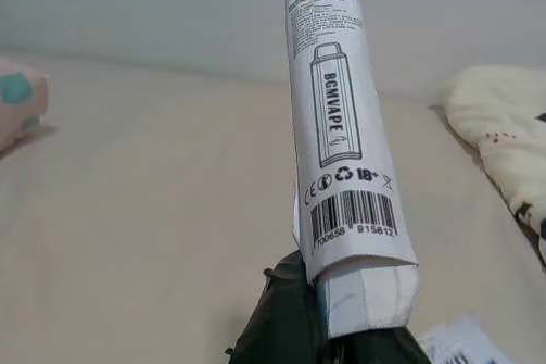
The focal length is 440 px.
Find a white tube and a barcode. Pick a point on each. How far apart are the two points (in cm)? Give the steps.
White tube: at (359, 256), depth ≈ 7.6 cm
Barcode: at (347, 208), depth ≈ 8.3 cm
Difference in the image plane ≈ 0.9 cm
Depth difference = 8.3 - 7.6 = 0.7 cm
Total distance = √(difference in the image plane² + depth difference²) = √(0.9² + 0.7²) = 1.1 cm
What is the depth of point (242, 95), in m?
0.797
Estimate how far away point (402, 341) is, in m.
0.071
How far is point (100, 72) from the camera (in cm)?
83.3
